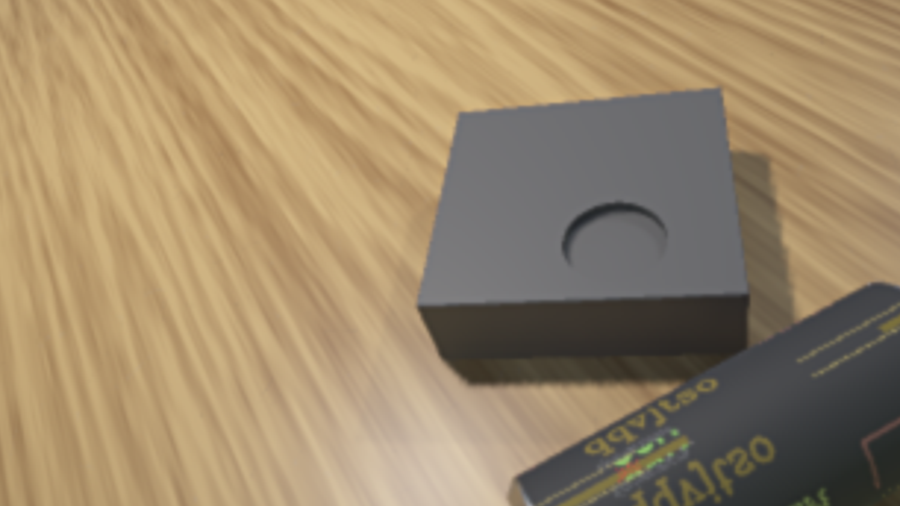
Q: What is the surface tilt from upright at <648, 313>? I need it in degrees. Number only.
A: 1
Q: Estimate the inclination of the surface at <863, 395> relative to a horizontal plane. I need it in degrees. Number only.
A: 23
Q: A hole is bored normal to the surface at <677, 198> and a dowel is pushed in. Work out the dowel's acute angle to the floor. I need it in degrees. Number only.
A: 90
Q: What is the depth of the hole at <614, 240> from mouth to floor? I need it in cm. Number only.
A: 0.5
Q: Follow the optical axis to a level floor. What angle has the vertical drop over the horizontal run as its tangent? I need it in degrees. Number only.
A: 47
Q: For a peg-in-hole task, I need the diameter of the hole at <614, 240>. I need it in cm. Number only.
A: 3.8
